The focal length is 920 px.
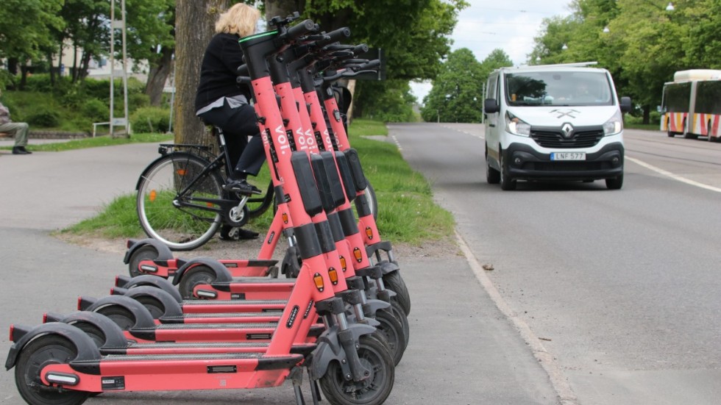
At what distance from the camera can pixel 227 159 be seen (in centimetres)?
782

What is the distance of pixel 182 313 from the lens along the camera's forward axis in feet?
17.2

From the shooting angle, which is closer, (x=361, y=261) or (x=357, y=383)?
(x=357, y=383)

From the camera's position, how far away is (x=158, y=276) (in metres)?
5.62

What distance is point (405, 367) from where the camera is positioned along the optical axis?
201 inches

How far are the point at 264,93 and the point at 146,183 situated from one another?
4.48m

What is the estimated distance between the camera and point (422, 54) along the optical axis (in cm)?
5597

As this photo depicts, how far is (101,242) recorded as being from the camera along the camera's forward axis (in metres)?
8.89

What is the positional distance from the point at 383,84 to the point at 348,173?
2587 inches

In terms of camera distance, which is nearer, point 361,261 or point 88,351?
point 88,351

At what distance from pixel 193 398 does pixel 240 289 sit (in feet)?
4.70

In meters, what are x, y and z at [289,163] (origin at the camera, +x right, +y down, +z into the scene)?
(-0.32, -0.18, 4.23)

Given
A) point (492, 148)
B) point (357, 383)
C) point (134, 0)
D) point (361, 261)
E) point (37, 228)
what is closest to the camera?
point (357, 383)

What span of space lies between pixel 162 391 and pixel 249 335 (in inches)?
21.8

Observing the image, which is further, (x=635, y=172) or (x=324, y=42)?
(x=635, y=172)

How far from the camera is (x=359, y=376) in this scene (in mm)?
4066

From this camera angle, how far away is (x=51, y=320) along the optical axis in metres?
4.57

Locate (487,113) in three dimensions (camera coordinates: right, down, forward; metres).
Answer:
(2.34, -1.64, 17.08)

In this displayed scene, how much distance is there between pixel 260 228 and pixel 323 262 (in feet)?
16.4

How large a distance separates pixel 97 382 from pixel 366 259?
64.1 inches

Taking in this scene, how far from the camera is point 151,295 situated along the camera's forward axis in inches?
203

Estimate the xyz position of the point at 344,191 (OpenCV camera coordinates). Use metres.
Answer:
(-0.09, -0.06, 5.00)

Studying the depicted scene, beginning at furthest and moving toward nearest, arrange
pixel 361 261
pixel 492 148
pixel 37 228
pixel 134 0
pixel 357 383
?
1. pixel 134 0
2. pixel 492 148
3. pixel 37 228
4. pixel 361 261
5. pixel 357 383
